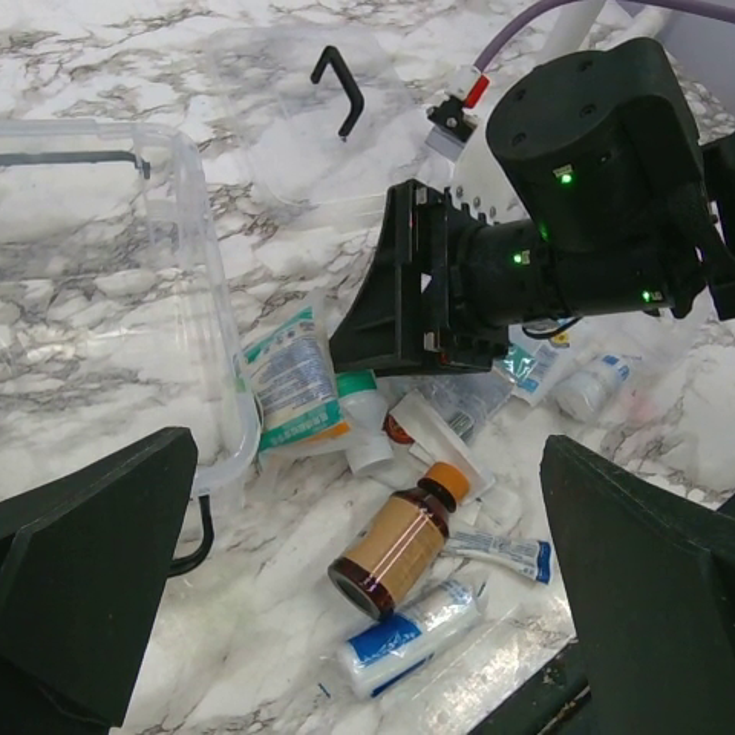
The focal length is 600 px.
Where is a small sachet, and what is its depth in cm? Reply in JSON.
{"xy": [501, 555], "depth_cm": 39.0}
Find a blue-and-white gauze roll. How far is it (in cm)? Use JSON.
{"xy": [406, 636], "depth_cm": 33.2}
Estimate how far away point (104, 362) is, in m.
0.395
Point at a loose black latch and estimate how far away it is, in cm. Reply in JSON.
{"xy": [354, 98], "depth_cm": 49.4}
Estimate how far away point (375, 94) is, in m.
0.581
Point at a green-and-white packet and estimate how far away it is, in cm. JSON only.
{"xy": [291, 377], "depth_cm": 35.2}
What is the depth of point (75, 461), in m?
0.361
